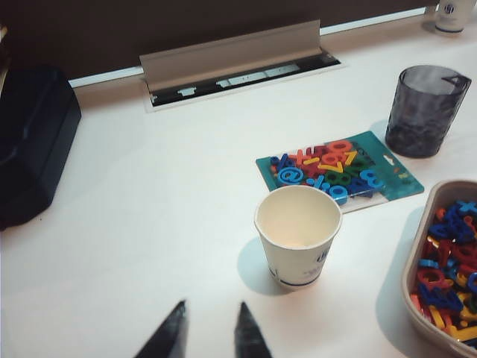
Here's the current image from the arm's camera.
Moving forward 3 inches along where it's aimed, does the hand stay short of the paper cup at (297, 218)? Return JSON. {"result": true}
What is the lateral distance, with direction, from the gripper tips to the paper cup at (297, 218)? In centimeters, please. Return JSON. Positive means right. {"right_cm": 6}
